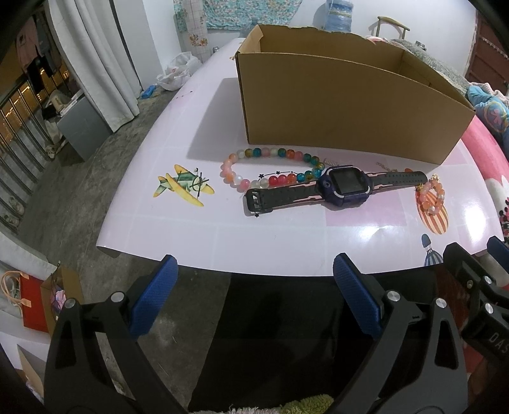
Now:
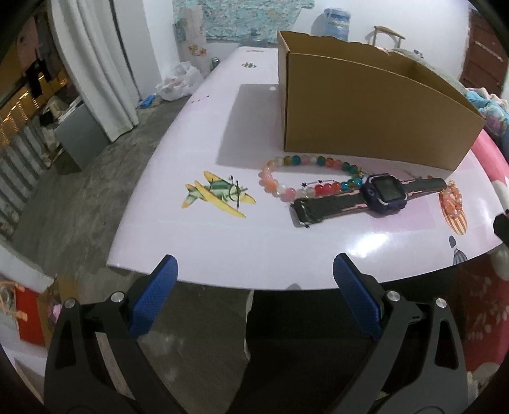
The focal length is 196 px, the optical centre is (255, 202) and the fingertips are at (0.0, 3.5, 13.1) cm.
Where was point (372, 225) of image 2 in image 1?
[326, 217]
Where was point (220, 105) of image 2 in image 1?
[200, 100]
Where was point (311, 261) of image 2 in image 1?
[258, 249]
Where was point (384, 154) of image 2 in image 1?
[357, 146]
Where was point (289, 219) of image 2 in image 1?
[241, 208]
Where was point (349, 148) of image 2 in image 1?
[319, 140]
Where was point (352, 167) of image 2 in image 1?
[313, 158]
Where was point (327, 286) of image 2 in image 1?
[271, 274]
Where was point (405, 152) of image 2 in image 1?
[378, 144]
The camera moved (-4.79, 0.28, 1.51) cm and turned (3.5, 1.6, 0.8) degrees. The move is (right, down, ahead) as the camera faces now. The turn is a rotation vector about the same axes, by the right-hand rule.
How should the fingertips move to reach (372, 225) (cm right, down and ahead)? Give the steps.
Match in image 1: (326, 217)
Lens distortion: too large to triangulate
Depth ≈ 16.0 cm
Right of the camera ≈ 11.0 cm
Down from the camera ≈ 2.1 cm
From the fingertips = (right, down, depth) - fingertips = (11.0, 2.1, 16.0) - (0.0, 3.5, 13.1) = (11.0, -1.4, 2.9) cm
Between the fingers? no
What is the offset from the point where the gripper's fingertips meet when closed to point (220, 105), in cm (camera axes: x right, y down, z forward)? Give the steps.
Match in image 1: (200, 100)
Lens distortion: too large to triangulate
Depth ≈ 28.7 cm
Right of the camera ≈ -5.7 cm
Down from the camera ≈ -15.8 cm
From the fingertips = (right, down, depth) - fingertips = (-5.7, -15.8, 28.7) - (0.0, 3.5, 13.1) = (-5.7, -19.3, 15.6) cm
Between the fingers? no
